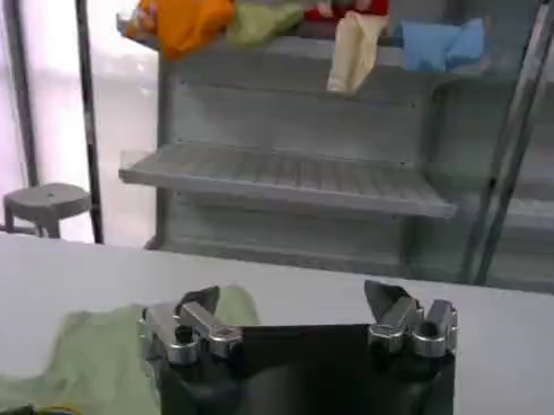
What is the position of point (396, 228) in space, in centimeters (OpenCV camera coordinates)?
(43.4, 7.6, 134.5)

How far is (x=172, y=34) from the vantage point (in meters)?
0.862

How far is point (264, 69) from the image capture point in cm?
123.2

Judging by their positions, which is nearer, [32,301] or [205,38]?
[32,301]

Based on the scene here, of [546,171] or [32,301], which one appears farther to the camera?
[546,171]

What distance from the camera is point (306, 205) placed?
4.440 feet

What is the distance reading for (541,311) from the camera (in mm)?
413

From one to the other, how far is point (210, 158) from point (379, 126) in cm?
57.5

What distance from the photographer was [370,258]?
1.394 m

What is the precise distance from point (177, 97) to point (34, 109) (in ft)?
2.463

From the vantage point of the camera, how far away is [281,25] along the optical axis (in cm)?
82.2

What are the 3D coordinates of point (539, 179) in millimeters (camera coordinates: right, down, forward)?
(887, -93, 1231)

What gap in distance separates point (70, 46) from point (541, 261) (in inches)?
76.60

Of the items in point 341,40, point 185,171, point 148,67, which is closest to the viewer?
point 341,40

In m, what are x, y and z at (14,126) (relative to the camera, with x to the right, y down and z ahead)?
(-1.144, -0.350, 1.645)

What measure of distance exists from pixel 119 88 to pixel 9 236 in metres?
1.178

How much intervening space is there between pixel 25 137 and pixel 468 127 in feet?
5.649

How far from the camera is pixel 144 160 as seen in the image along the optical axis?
109.8 centimetres

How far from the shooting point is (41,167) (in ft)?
5.502

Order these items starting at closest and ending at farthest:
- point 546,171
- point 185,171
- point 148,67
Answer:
point 185,171, point 546,171, point 148,67

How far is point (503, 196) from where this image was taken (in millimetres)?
841

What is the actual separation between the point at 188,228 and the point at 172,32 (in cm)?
73.9

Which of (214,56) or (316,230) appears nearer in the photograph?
(214,56)
